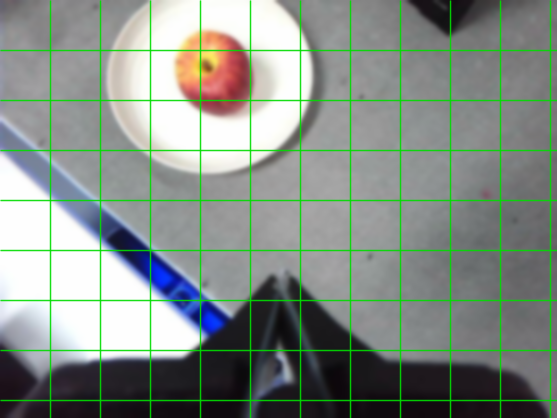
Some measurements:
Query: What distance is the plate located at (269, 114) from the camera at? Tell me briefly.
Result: I'd estimate 39.9 centimeters.
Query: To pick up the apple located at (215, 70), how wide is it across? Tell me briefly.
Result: Around 6.9 centimeters across.
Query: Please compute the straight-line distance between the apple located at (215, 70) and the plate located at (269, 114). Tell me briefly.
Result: About 7.5 centimeters apart.
